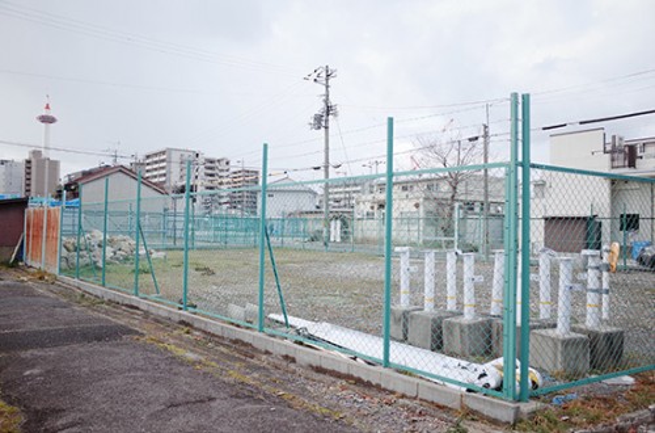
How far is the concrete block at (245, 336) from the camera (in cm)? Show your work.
Edge pixels: (235, 339), (253, 339)
True span ≈ 24.4 cm
Span in pixels = 253 - 235 = 18 px
Focal length ≈ 490 px
Depth = focal length × true span / span in pixels = 490 × 24.4 / 18 = 664.2 cm
